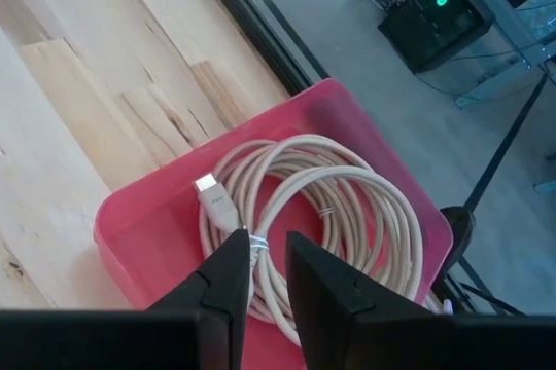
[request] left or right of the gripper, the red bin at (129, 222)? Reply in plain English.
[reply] The red bin at (129, 222)? left.
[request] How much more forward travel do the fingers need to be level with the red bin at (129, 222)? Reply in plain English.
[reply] 4.5 inches.
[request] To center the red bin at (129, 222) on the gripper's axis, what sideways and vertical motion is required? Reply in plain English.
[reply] Shift 3.4 inches left and 1.9 inches down.
